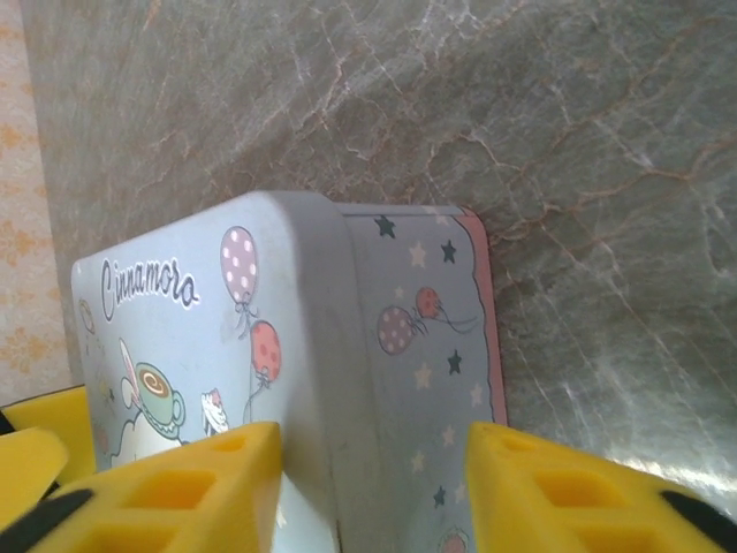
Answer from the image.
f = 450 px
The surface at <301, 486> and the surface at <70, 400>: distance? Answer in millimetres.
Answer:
around 196 millimetres
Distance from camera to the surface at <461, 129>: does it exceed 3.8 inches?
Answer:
yes
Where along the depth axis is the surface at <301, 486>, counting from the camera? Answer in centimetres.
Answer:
around 9.0 centimetres
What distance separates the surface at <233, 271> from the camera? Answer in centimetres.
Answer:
around 10.0 centimetres
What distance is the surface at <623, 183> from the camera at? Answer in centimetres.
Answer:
around 11.2 centimetres
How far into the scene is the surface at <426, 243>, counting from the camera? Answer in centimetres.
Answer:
around 11.5 centimetres
